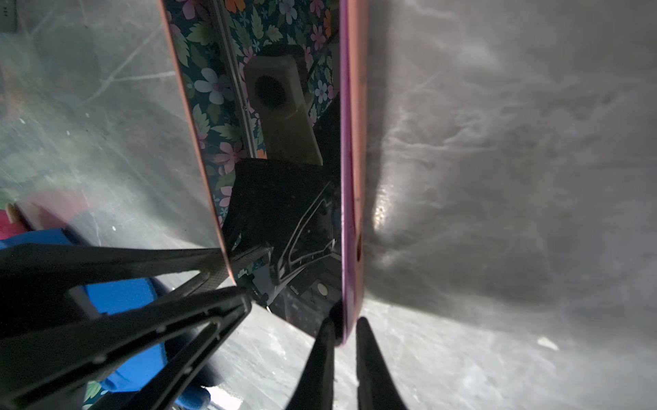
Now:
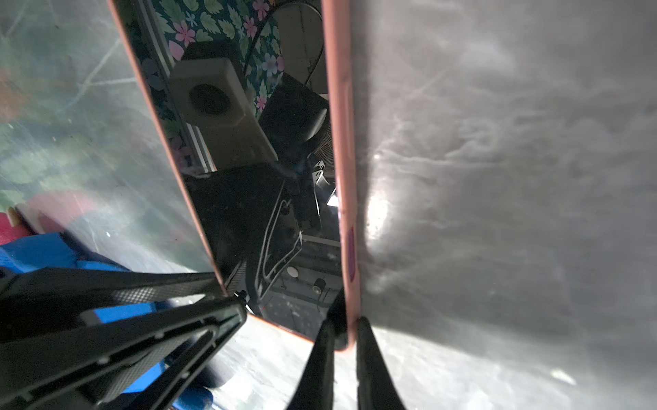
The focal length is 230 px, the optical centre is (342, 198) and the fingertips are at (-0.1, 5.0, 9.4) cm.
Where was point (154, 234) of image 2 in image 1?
[163, 225]
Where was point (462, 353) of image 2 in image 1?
[457, 327]
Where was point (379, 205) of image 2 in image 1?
[384, 188]
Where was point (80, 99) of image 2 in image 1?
[101, 94]
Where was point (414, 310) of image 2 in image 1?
[414, 287]
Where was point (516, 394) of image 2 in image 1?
[507, 365]
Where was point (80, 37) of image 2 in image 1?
[108, 36]
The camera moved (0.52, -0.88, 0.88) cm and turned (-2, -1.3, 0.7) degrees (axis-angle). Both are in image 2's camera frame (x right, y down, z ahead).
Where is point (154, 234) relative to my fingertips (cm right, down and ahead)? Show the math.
Same point in image 1: (163, 225)
Lens distortion: small
Corrected for the turn = (163, 225) rotated by (2, 1.3, -0.7) degrees = (172, 219)
Parallax in x = 172 - 154 = 18 px
Pixels from centre = 172 - 342 = -170 px
Depth = (focal length * move right - pixels from centre * move ahead) / parallax = (230 * 0.52 - (-170) * 0.88) / 18 = (119.6 - (-149.6)) / 18 = 269.2 / 18 = 15.0 cm
Right of the camera ≈ -12.4 cm
Down from the camera ≈ 2.2 cm
Offset = (right, down, depth) - fingertips = (-12.4, 2.2, 15.0) - (-0.1, 5.0, 9.4) = (-12.3, -2.8, 5.6) cm
Between the fingers? no
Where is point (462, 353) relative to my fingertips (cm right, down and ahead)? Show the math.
Same point in image 1: (457, 327)
Lens distortion: small
Corrected for the turn = (457, 327) rotated by (2, 1.3, -0.7) degrees = (463, 317)
Parallax in y = 317 - 353 = -36 px
Pixels from centre = 317 - 198 = 119 px
Depth = (focal length * move down - pixels from centre * move ahead) / parallax = (230 * (-0.88) - 119 * 0.88) / (-36) = (-202.4 - 104.72) / (-36) = -307.12 / (-36) = 8.5 cm
Right of the camera ≈ 4.4 cm
Down from the camera ≈ 5.4 cm
Offset = (right, down, depth) - fingertips = (4.4, 5.4, 8.5) - (-0.1, 5.0, 9.4) = (4.5, 0.4, -0.9) cm
Between the fingers? maybe
